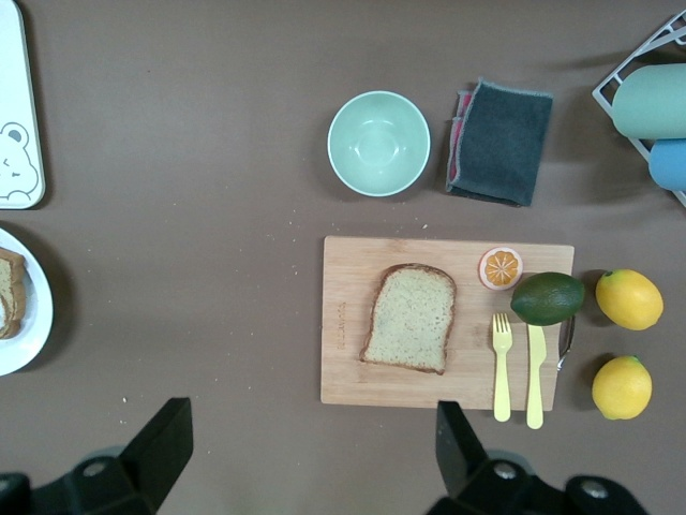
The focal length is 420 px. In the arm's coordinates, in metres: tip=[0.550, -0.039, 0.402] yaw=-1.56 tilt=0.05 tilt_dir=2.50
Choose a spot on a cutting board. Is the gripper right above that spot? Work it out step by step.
Cutting board: pixel (356, 262)
Where the gripper would land: (343, 258)
Gap right in the picture: about 0.017 m
Gap up in the picture: about -0.005 m
Picture right, in the arm's axes = (cos(yaw), sin(yaw)) = (cos(-1.56), sin(-1.56)) = (0.011, -1.000)
Picture up, in the arm's axes = (-sin(yaw), cos(yaw)) = (1.000, 0.011)
Move = gap right * picture right + gap up * picture up = 0.017 * (0.011, -1.000) + (-0.005) * (1.000, 0.011) = (-0.005, -0.017) m
Goal = tip + move = (0.550, -0.039) + (-0.005, -0.017) = (0.545, -0.056) m
Length of the move = sqrt((-0.005)^2 + (-0.017)^2) = 0.018 m
Lined up (within 0.02 m)? 0.018 < 0.02, so yes
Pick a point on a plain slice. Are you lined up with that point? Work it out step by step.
Plain slice: pixel (413, 311)
Where the gripper would land: (343, 258)
Gap right in the picture: about 0.091 m
Gap up in the picture: about -0.069 m
Picture right, in the arm's axes = (cos(yaw), sin(yaw)) = (cos(-1.56), sin(-1.56)) = (0.011, -1.000)
Picture up, in the arm's axes = (-sin(yaw), cos(yaw)) = (1.000, 0.011)
Move = gap right * picture right + gap up * picture up = 0.091 * (0.011, -1.000) + (-0.069) * (1.000, 0.011) = (-0.068, -0.092) m
Goal = tip + move = (0.550, -0.039) + (-0.068, -0.092) = (0.482, -0.131) m
Length of the move = sqrt((-0.068)^2 + (-0.092)^2) = 0.114 m
Lined up (within 0.02 m)? 0.114 >= 0.02, so no
